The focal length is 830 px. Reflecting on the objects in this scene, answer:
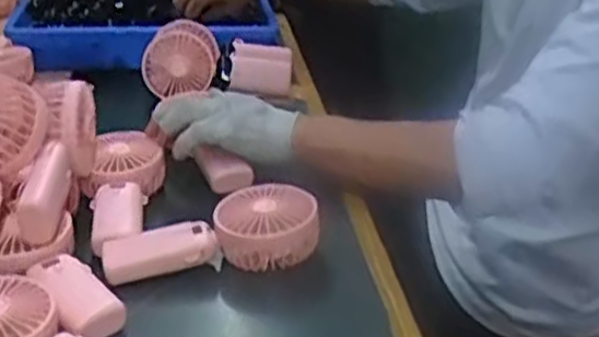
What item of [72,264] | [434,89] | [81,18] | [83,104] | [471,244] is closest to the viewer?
[72,264]

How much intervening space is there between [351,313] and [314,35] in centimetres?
78.4

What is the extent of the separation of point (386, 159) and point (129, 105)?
17.37 inches

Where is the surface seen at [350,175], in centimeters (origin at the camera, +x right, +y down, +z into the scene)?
(5.0, 0.7, 82.0)

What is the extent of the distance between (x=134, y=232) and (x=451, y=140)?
1.011ft

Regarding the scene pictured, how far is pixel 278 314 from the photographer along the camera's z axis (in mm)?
652

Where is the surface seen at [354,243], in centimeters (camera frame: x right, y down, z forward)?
(4.8, 6.5, 72.4)

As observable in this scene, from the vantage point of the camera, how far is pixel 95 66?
1.089 meters

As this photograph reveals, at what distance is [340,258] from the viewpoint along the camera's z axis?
702 mm

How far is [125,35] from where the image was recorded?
1060 mm

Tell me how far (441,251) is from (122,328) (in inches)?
18.82

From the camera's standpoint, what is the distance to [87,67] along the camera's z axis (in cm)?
109.0

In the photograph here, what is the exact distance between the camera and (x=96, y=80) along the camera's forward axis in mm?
1108

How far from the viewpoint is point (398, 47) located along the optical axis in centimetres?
124.9

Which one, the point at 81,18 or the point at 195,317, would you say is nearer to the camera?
the point at 195,317

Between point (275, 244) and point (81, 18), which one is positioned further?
point (81, 18)

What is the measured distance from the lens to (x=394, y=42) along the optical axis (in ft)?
4.079

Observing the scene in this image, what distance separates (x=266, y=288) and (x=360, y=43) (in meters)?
0.697

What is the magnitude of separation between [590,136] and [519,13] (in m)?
0.291

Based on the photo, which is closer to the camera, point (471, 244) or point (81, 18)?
point (471, 244)

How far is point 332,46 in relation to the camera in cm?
135.4

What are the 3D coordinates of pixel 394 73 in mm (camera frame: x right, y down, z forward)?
(149, -149, 1320)

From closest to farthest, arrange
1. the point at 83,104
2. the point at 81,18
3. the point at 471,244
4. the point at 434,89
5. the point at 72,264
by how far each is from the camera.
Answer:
the point at 72,264
the point at 83,104
the point at 471,244
the point at 81,18
the point at 434,89
